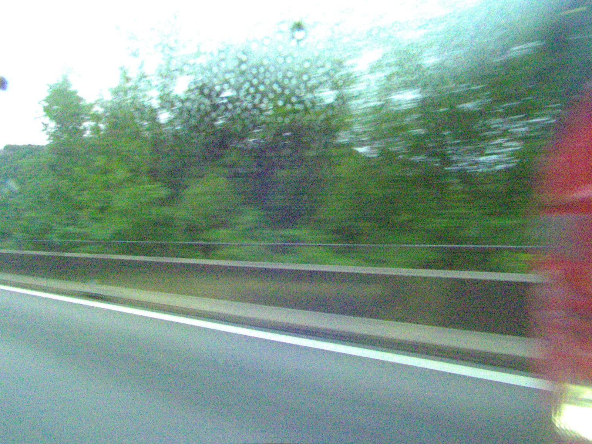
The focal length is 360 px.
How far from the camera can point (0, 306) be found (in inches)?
281

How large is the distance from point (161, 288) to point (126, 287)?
4.27 ft

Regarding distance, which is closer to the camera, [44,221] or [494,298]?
[494,298]

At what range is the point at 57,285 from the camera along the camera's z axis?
9.34m

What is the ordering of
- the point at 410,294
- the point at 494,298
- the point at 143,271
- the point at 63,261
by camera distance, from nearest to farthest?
the point at 494,298, the point at 410,294, the point at 143,271, the point at 63,261

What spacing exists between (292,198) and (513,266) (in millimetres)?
18119

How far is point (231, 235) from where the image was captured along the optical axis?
18.0m

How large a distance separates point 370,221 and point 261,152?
11.6 m

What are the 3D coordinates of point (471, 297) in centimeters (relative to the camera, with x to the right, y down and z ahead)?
(234, 97, 499)

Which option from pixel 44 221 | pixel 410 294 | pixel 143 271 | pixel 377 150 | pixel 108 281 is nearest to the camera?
pixel 410 294

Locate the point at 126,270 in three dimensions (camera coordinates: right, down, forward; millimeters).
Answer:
(-4203, 1148, 8745)

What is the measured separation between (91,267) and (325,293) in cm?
690

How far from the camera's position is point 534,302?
467 centimetres

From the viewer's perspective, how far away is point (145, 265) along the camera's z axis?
8391 millimetres

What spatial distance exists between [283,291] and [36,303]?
559 centimetres

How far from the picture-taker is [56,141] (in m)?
33.7

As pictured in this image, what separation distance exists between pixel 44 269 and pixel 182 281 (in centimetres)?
616

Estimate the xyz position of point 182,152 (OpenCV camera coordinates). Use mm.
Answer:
(-9056, -5304, 28696)

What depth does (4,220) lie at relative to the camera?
27516 millimetres

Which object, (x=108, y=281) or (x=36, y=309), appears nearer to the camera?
(x=36, y=309)

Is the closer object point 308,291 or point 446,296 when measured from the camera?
point 446,296

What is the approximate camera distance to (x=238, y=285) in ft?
22.9

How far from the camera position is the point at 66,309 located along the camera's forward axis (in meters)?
6.99
